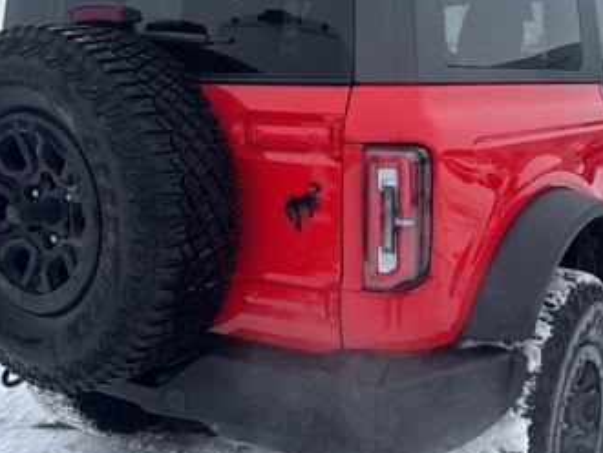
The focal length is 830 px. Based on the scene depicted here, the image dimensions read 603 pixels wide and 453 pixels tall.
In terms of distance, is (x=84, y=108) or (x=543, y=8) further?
(x=543, y=8)

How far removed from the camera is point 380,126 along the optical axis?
6.51ft

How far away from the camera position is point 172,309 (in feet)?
6.80

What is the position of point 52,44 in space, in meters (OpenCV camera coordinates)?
(-0.63, -0.46, 2.14)

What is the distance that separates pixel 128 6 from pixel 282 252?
1039 millimetres

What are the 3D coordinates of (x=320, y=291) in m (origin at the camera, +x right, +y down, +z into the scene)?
(0.05, 0.16, 2.13)

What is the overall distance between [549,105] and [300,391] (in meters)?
1.20

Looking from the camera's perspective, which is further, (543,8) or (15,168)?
(543,8)

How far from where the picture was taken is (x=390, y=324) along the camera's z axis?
2060 mm

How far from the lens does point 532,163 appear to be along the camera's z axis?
93.6 inches

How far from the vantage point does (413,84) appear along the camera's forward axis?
2024 mm

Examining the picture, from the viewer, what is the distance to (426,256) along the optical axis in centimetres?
204

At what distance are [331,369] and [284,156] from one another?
1.82 ft

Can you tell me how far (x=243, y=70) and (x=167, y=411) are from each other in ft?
3.20

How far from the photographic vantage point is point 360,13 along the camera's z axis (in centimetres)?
207

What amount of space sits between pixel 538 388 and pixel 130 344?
109 cm

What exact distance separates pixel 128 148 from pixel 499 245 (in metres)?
1.01

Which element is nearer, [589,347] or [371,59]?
[371,59]

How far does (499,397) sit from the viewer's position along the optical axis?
217 centimetres

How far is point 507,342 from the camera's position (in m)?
2.20

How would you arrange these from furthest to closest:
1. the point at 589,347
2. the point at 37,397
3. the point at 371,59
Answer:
the point at 37,397 > the point at 589,347 > the point at 371,59

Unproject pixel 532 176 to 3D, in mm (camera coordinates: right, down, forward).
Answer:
(675, -147, 2380)

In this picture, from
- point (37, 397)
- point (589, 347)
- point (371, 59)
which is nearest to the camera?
point (371, 59)
